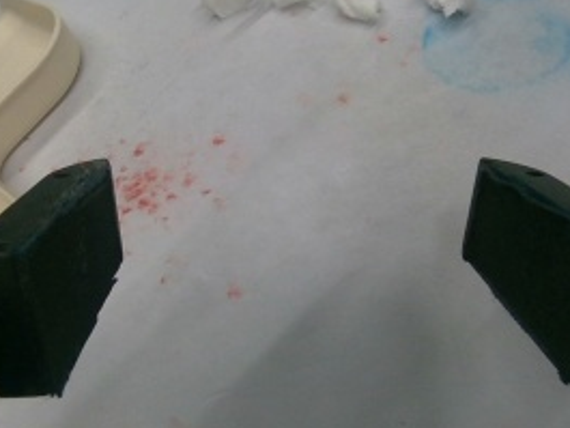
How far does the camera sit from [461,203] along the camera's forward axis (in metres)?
0.130

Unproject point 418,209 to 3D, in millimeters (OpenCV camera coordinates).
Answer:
(37, -1, 133)

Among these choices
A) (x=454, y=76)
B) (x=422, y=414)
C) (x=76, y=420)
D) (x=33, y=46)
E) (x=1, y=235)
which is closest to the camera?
(x=1, y=235)

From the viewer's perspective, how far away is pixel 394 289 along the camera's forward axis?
124mm

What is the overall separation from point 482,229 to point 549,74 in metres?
0.079

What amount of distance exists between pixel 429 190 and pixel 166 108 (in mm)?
105

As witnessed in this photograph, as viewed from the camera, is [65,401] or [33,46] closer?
[65,401]

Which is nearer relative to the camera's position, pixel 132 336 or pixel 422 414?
pixel 422 414

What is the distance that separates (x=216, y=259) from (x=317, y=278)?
33mm

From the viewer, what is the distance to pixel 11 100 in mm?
183

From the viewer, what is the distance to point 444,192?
13.3 cm

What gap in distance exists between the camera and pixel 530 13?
15.7cm

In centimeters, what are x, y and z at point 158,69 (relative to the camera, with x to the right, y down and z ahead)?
(-5.4, -6.1, 19.6)

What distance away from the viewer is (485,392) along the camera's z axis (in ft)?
0.349

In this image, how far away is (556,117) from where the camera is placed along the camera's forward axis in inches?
5.34

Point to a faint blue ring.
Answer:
[500,33]

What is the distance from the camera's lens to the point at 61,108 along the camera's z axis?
202mm

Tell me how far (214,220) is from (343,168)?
1.73 inches
